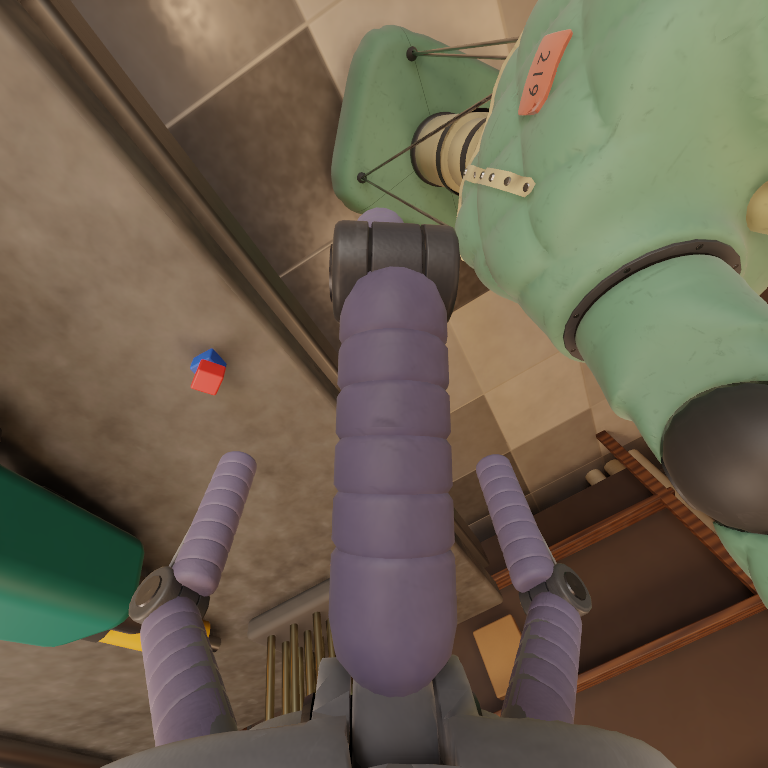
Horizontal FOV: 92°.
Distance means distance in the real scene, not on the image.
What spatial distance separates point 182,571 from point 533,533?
0.345ft

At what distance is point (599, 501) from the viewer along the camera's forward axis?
2088 millimetres

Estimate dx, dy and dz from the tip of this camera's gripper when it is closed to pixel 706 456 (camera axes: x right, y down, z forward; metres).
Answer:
(0.245, 0.046, 0.146)

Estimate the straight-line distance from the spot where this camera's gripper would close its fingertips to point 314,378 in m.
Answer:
0.481

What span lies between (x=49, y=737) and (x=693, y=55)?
6.245 feet

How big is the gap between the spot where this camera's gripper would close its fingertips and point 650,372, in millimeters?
309

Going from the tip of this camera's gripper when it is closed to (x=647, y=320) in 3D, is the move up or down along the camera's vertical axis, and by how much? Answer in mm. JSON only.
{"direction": "up", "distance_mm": 63}

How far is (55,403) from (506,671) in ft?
6.751

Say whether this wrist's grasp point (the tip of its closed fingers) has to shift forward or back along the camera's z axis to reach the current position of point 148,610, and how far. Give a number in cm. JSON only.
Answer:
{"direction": "back", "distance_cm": 3.5}

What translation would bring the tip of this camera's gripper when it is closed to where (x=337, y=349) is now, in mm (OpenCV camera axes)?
(-188, -150, 1402)

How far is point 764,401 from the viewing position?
0.265 m

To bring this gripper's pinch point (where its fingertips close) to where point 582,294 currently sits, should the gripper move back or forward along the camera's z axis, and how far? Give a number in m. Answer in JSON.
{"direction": "forward", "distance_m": 0.233}

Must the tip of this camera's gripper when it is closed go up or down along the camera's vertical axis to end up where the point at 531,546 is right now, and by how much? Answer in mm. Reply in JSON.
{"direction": "down", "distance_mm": 43}

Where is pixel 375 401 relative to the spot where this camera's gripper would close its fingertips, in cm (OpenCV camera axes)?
(0.4, -0.6, -9.1)

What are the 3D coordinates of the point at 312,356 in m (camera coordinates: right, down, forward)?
(-0.127, -0.049, 0.658)

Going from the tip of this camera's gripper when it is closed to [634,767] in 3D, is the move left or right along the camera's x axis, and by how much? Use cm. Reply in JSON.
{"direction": "right", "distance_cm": 2.8}

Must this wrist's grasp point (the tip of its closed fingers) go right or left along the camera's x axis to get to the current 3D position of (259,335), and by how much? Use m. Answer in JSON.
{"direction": "left", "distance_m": 0.174}

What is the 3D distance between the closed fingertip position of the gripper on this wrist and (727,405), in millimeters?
300

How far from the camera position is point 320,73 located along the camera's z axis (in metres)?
1.039

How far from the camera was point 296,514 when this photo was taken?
2.500 feet
